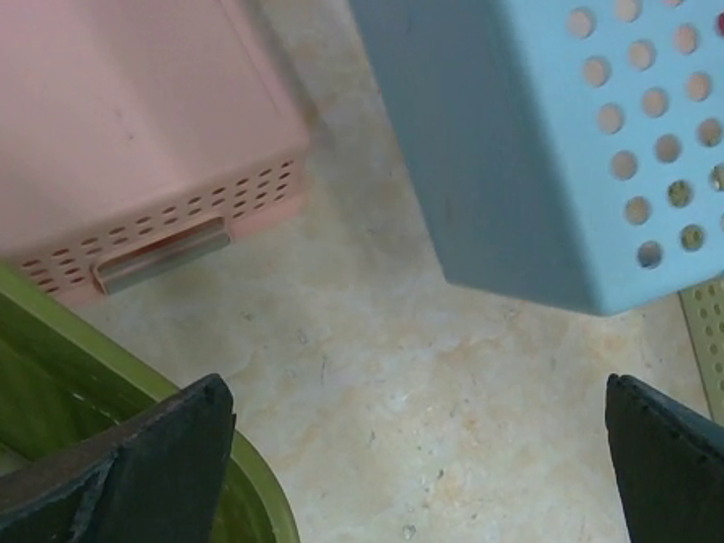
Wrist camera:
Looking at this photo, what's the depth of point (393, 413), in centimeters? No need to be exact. 42 cm.
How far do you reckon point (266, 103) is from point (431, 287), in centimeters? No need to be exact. roughly 17 cm
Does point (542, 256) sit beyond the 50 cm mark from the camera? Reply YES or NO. NO
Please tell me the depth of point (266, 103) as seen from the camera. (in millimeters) I'd say 369 mm.
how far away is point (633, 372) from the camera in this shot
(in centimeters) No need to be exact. 48 cm from the camera.
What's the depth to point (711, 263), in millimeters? Close to 194 mm.
